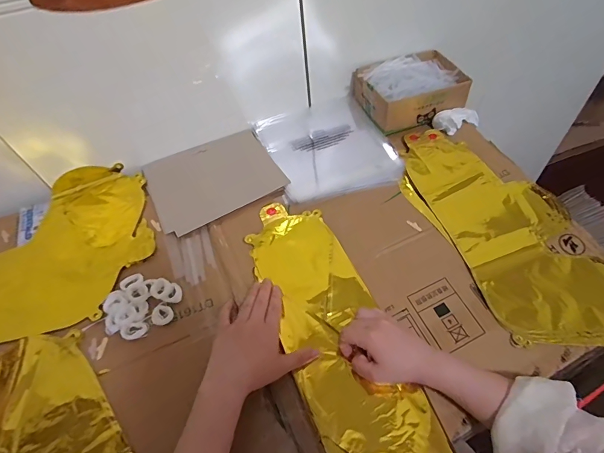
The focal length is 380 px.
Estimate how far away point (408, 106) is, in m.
0.67
